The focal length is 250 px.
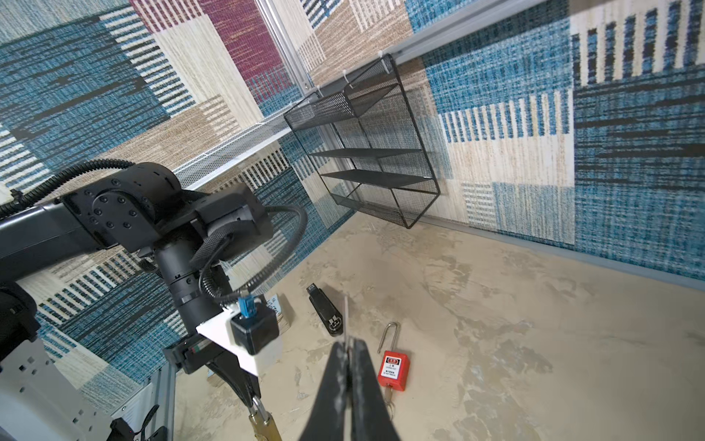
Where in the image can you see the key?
(346, 317)

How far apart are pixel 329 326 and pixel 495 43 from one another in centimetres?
54.4

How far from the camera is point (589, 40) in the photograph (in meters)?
0.292

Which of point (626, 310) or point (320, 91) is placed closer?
point (626, 310)

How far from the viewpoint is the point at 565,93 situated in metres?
0.336

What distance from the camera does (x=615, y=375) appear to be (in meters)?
0.286

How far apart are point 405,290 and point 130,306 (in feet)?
2.300

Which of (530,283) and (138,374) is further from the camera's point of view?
(138,374)

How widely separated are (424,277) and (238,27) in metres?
0.770

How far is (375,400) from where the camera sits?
66 millimetres

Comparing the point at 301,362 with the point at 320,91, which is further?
the point at 320,91

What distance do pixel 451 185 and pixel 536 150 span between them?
0.192 meters

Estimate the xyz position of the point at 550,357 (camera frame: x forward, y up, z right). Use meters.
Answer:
(0.327, -0.172, 0.267)

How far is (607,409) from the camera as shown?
269 mm

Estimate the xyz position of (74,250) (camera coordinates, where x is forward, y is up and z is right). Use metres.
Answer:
(0.235, -0.029, -0.260)

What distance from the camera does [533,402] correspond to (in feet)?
0.984

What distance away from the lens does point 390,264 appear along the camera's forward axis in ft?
1.976

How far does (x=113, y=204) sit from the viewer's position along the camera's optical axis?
8.92 inches
